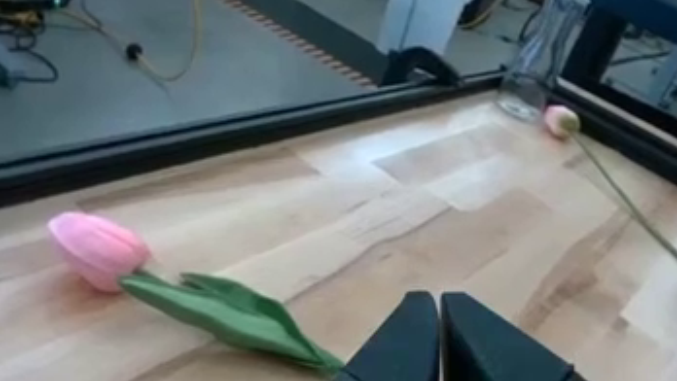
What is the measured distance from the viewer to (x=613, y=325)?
16.04 inches

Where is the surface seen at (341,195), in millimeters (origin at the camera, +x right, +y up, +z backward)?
(3, -4, -452)

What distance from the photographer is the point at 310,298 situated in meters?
0.350

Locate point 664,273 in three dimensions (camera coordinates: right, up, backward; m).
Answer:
(0.265, -0.067, -0.492)

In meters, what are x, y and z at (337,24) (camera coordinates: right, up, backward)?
(0.001, 0.957, -3.672)

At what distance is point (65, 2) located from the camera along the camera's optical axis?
109.10 inches

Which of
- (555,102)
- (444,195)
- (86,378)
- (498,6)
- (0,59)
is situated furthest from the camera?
(498,6)

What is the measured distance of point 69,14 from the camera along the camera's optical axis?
2727mm

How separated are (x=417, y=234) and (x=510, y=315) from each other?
0.088 metres

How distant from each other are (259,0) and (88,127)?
6.024 feet

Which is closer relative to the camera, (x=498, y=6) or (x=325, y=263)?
(x=325, y=263)

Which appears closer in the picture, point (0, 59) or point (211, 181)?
point (211, 181)

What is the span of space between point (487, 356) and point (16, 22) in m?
2.774

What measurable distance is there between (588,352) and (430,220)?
143 millimetres

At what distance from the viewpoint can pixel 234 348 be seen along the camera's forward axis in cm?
30.3

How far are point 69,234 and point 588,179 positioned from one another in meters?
0.486

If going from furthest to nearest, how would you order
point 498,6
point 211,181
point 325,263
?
point 498,6
point 211,181
point 325,263

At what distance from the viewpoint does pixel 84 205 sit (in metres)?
0.365

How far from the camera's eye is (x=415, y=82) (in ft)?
2.149

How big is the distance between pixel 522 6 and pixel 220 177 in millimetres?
5363

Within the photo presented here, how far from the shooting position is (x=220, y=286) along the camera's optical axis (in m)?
0.327

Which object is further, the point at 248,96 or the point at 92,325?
the point at 248,96

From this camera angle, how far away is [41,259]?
1.051 ft
